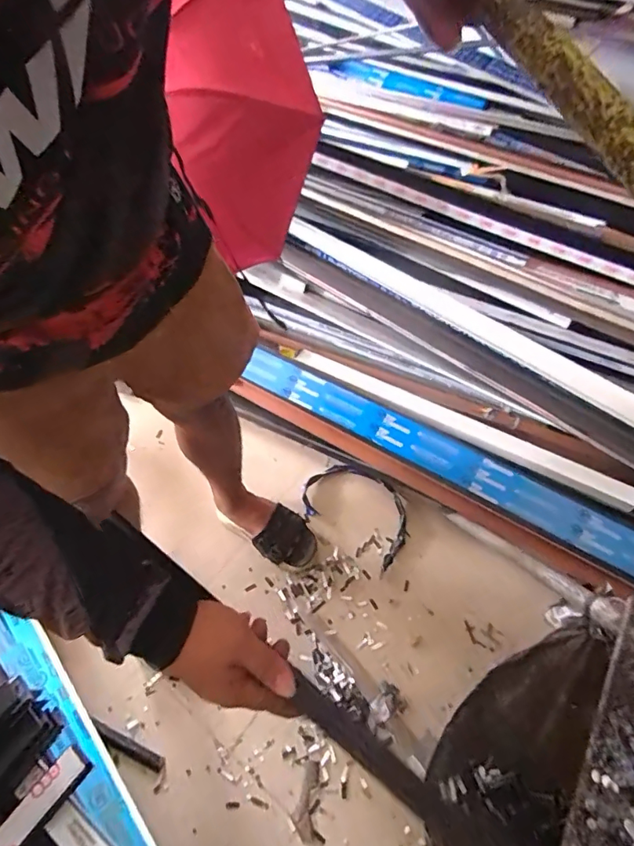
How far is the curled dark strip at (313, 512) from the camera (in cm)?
114.3
